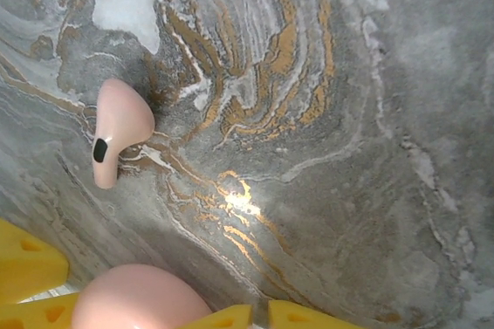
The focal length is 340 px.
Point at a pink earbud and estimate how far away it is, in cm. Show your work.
Pixel: (124, 118)
Edges: (96, 132), (149, 137)
Apparent size = √((149 − 96)² + (137 − 132)²) = 53 px
Actual size ≈ 1.2 cm
Distance = focal length × actual size / apparent size = 340 × 1.2 / 53 = 7.7 cm
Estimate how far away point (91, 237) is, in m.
0.12
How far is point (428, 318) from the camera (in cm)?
7.6
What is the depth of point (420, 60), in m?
0.06
